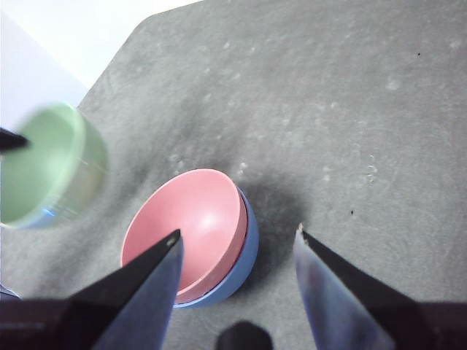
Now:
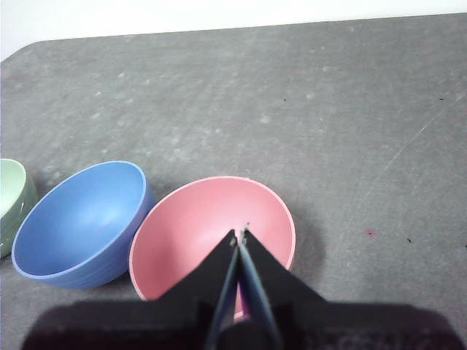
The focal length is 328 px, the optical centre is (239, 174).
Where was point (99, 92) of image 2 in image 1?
[208, 68]
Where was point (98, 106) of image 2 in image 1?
[208, 86]
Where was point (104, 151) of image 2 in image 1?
[219, 137]
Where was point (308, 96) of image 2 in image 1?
[452, 45]
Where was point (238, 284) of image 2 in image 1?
on the gripper
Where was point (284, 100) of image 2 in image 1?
[419, 54]
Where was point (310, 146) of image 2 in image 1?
[457, 120]
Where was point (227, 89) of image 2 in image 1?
[342, 47]
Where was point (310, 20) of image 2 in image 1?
out of view
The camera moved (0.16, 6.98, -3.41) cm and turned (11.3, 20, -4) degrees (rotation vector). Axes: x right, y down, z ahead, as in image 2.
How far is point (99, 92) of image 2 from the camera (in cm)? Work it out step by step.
In image 1: (208, 68)
Lens distortion: small
With the camera's turn undone = (208, 68) rotated by (-11.3, -20, 4) degrees = (93, 124)
Disparity in y = 124 − 92 = 32 px
Pixels from centre = 124 − 174 = -50 px
Depth = (focal length × move down − pixels from centre × move ahead) / disparity = (328 × 6.98 − (-50) × (-3.41)) / 32 = (2289.44 − 170.5) / 32 = 2118.94 / 32 = 66.2 cm
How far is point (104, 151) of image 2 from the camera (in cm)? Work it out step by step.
In image 1: (219, 137)
Lens distortion: small
With the camera's turn undone = (219, 137) rotated by (-11.3, -20, 4) degrees = (97, 196)
Disparity in y = 196 − 151 = 45 px
Pixels from centre = 196 − 174 = 22 px
Depth = (focal length × move down − pixels from centre × move ahead) / disparity = (328 × 6.98 − 22 × (-3.41)) / 45 = (2289.44 − (-75.02)) / 45 = 2364.46 / 45 = 52.5 cm
